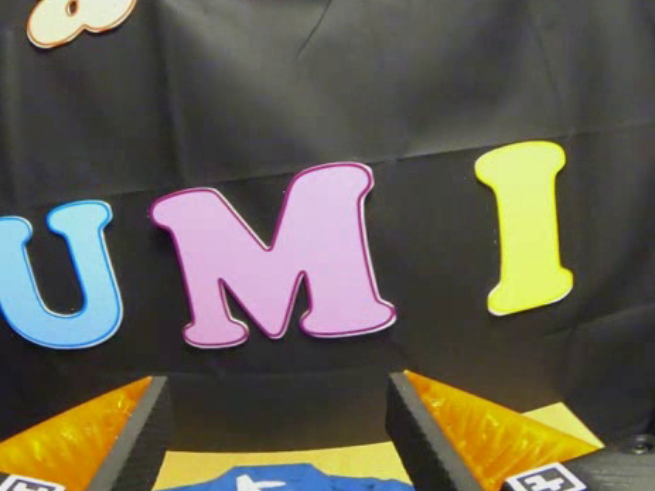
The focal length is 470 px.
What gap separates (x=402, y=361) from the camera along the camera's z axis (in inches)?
29.09

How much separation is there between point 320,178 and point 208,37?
309 millimetres

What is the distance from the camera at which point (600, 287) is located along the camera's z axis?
0.717m

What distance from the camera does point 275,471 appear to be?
78.8 cm

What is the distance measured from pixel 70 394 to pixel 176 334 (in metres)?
0.304

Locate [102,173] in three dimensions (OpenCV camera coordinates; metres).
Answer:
(-0.364, -0.127, 0.665)

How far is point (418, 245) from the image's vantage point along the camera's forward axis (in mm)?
696

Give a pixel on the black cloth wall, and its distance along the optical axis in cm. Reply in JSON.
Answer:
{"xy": [335, 61], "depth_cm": 64.4}

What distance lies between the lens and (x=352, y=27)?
63.6 cm

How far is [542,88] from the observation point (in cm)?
65.9

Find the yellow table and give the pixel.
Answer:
(560, 422)

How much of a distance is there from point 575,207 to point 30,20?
1047 millimetres

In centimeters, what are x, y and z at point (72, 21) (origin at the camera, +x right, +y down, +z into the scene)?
(-43.9, -43.9, 61.5)

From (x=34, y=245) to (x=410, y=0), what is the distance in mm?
806

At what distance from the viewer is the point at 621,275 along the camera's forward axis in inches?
28.10

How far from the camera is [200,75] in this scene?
63.3cm
